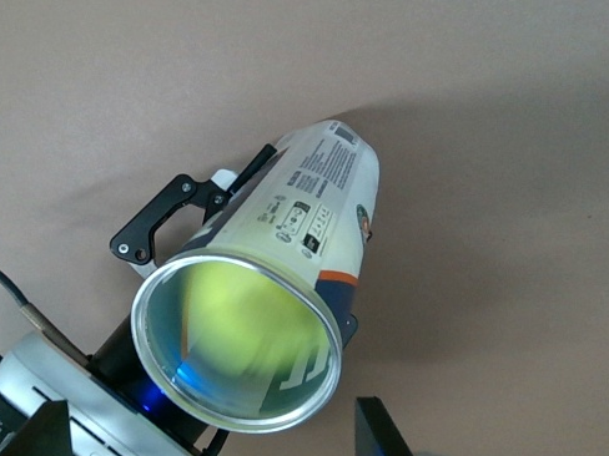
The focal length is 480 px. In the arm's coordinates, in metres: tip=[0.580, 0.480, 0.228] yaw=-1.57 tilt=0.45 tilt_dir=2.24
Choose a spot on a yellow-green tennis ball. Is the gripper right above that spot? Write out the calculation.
Yellow-green tennis ball: pixel (246, 328)
Going straight down, the gripper lands at: (251, 342)
Gap right in the picture ≈ -0.003 m
Gap up in the picture ≈ 0.004 m
Picture right, in the arm's axes = (cos(yaw), sin(yaw)) = (cos(-1.57), sin(-1.57)) = (0.001, -1.000)
Picture up, in the arm's axes = (-sin(yaw), cos(yaw)) = (1.000, 0.001)
Move = gap right * picture right + gap up * picture up = -0.003 * (0.001, -1.000) + 0.004 * (1.000, 0.001) = (0.004, 0.003) m
Goal = tip + move = (0.580, 0.480) + (0.004, 0.003) = (0.584, 0.483) m
Length of the move = sqrt(0.004^2 + 0.003^2) = 0.005 m
Lined up (within 0.02 m)? 0.005 < 0.02, so yes
